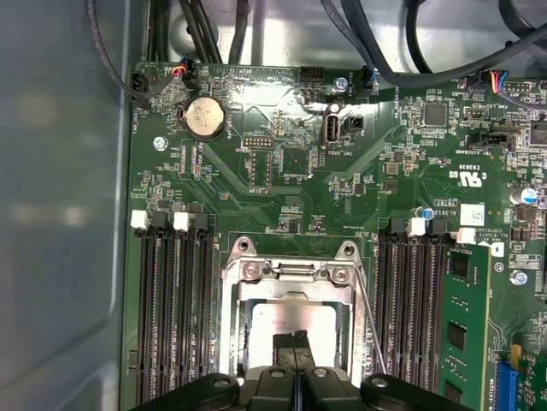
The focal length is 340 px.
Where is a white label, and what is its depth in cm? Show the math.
Pixel: (472, 213)
Endpoints: (460, 215), (484, 215)
Apparent size = 484 - 460 = 24 px
Physical size ~ 1.3 cm
Depth = focal length * physical size / apparent size = 340 * 1.3 / 24 = 18.4 cm
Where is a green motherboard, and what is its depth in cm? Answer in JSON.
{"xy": [274, 167], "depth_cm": 18.0}
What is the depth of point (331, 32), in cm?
19.5
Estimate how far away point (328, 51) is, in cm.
19.4
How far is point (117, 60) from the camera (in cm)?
16.6
